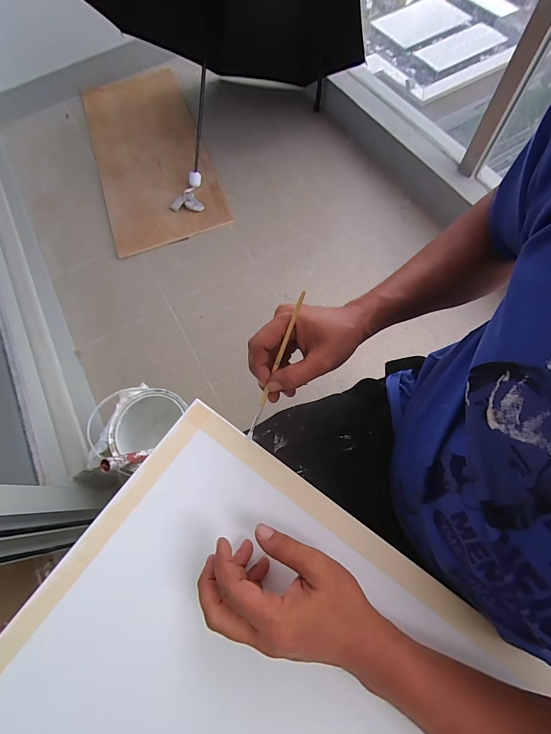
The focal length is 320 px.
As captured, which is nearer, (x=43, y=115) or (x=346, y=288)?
(x=346, y=288)

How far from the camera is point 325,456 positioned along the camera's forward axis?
38.6 centimetres

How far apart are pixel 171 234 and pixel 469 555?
113.1cm

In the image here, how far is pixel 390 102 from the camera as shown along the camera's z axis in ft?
3.58

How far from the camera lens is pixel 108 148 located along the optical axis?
4.191ft

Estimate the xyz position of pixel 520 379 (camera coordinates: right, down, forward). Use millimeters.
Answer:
(160, 8, 209)

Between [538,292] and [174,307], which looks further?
[174,307]

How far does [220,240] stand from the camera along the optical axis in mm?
1057

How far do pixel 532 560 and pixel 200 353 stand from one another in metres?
0.81

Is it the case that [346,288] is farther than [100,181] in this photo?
No

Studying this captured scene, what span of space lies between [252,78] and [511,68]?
1.03 metres

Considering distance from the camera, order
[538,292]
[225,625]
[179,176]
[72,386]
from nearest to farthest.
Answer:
[538,292] < [225,625] < [72,386] < [179,176]

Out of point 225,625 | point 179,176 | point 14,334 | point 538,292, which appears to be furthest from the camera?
point 179,176

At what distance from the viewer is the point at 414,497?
12.82 inches

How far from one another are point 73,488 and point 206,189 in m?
1.01

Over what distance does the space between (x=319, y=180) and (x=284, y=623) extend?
47.85 inches

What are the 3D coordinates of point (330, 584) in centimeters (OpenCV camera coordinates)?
(4.5, 18.1, 26.7)

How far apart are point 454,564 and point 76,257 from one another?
1.29 meters

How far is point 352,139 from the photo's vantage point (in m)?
1.13

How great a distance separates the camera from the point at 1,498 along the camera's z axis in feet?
1.59

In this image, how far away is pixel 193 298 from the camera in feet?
3.25

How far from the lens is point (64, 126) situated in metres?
1.33

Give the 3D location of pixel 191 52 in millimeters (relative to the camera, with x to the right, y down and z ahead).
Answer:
(-336, -1259, 1285)
